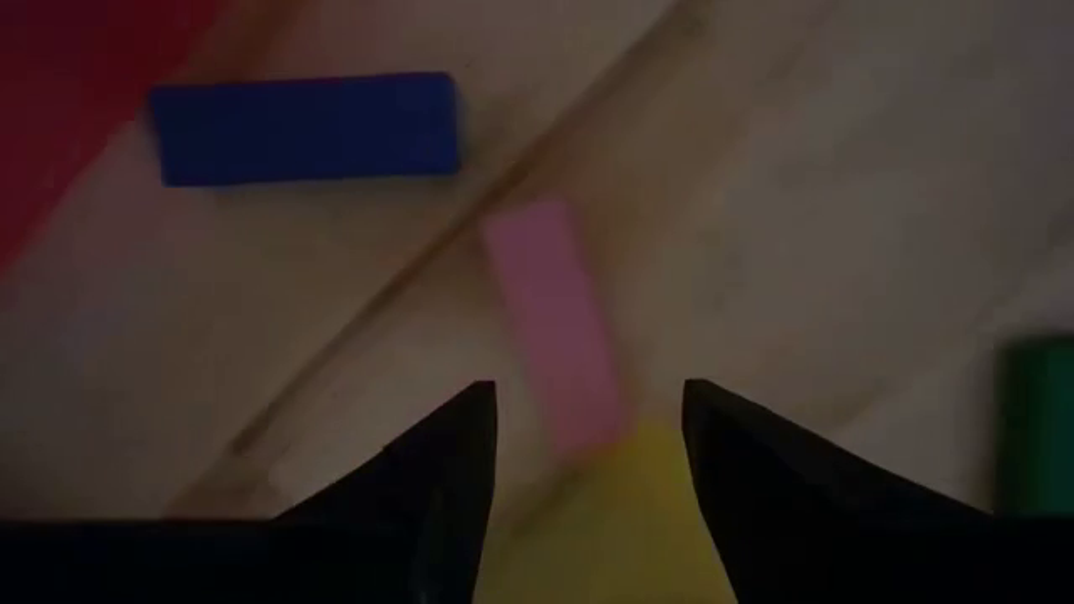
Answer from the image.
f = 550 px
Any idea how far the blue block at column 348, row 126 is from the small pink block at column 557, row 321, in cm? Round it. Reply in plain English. Measured in 3D, the distance from the blue block at column 348, row 126 to the small pink block at column 557, row 321 is 8 centimeters.
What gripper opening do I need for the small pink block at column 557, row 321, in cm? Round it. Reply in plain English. The estimated width of the small pink block at column 557, row 321 is 3 centimeters.
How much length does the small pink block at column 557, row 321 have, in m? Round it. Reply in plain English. The longest visible dimension of the small pink block at column 557, row 321 is 0.08 meters.
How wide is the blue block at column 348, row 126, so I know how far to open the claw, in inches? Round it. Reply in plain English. A gripper closing on the blue block at column 348, row 126 needs an opening of about 1 inch.
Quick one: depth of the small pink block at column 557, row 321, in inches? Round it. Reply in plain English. The depth of the small pink block at column 557, row 321 is 6 inches.
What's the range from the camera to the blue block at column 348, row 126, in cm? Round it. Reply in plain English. The blue block at column 348, row 126 appears at a camera distance of 14 centimeters.
